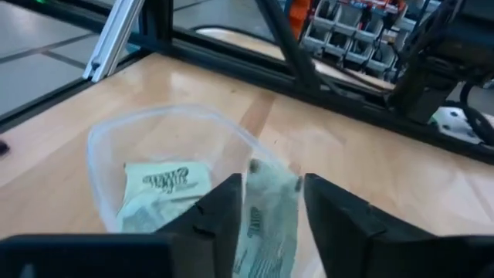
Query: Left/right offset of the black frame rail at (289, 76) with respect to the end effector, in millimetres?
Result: Just about 43 millimetres to the right.
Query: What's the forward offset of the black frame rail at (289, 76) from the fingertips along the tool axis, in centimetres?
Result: 24.4 centimetres in the pointing direction.
